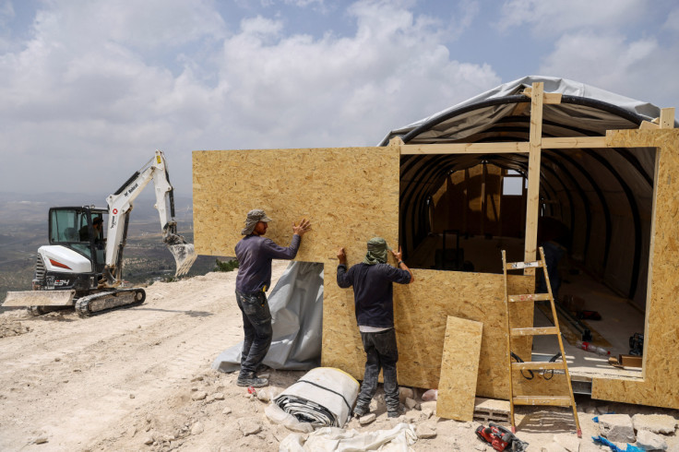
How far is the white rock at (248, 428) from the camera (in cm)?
483.2
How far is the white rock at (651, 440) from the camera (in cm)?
435.5
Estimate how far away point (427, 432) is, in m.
4.746
